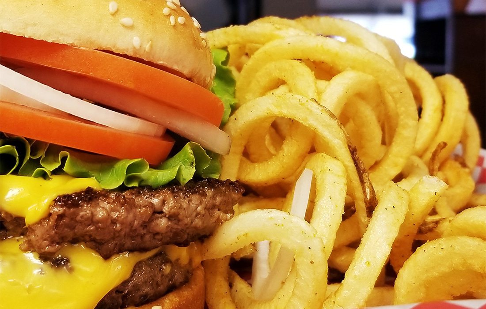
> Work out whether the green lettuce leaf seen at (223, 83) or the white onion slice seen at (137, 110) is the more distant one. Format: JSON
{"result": "green lettuce leaf"}
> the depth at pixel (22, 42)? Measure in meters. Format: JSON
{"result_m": 0.219}
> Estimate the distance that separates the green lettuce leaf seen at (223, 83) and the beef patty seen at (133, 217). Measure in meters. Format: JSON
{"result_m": 0.101}
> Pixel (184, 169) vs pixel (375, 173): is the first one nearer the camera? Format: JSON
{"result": true}
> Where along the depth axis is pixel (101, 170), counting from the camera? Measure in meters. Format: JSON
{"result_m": 0.227}
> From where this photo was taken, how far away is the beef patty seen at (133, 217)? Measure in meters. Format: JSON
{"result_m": 0.215}
